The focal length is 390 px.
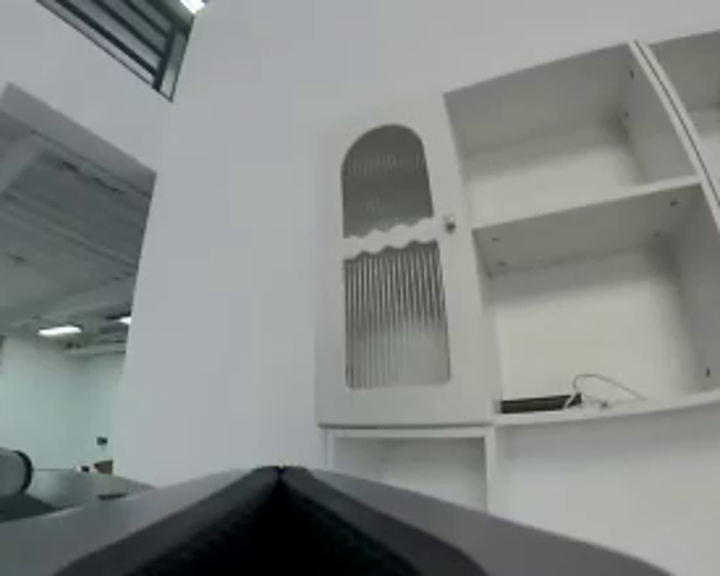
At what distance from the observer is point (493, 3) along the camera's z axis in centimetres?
112.5

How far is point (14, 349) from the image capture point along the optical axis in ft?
15.64

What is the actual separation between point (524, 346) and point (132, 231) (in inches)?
111.69

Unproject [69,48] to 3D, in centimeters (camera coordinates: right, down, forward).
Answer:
(-124.6, -108.1, 128.5)

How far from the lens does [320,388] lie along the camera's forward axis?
0.70 metres

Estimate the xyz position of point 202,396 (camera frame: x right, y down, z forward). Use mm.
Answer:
(-486, 349, 1156)

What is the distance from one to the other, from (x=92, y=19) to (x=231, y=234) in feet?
5.32

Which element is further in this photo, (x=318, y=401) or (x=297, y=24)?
(x=297, y=24)

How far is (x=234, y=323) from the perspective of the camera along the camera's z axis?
3.899 feet

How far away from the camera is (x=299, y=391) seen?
3.327ft

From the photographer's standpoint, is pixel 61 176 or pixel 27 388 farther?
pixel 27 388

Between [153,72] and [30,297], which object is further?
[30,297]

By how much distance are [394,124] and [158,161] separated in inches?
56.40

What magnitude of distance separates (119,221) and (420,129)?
255.5 cm

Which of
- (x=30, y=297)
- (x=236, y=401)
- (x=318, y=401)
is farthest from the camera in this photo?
(x=30, y=297)

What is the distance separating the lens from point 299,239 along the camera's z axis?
117.6cm

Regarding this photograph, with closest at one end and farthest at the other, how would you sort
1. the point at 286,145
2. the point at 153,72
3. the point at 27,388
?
1. the point at 286,145
2. the point at 153,72
3. the point at 27,388

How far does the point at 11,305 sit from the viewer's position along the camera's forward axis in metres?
3.89

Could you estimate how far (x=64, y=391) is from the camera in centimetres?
531.4

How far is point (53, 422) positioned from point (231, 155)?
20.521 feet

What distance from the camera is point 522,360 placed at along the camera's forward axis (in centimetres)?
83.1

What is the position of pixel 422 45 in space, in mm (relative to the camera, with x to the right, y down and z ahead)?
(230, -792, 1196)

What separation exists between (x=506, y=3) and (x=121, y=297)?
4.34 m
